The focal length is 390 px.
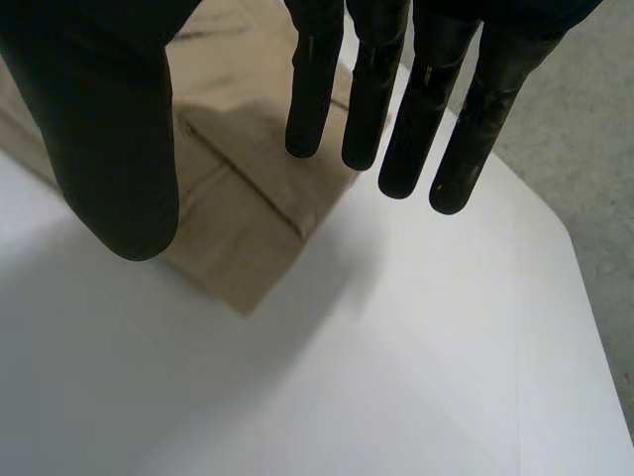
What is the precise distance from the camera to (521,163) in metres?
0.615

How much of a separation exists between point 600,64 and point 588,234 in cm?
25.5

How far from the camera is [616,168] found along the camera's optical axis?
0.568 metres

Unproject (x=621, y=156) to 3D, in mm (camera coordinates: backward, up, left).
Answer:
(-559, 114, -446)

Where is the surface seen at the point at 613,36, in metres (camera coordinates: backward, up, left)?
(-0.506, 0.260, -0.393)

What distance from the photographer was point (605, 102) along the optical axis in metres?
0.540

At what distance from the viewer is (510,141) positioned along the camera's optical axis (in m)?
0.608

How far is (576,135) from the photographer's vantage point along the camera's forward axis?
1.871 ft

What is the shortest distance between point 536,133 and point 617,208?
17.0 cm

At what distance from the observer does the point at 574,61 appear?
534 mm

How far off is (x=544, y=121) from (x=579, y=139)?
5.5 cm

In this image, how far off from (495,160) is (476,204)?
0.562 ft

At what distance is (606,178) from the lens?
0.578 m

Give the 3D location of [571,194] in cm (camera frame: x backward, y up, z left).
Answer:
(-60.7, 6.2, -40.4)

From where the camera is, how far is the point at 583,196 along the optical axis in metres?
0.601

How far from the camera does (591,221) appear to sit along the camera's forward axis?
61.2 cm
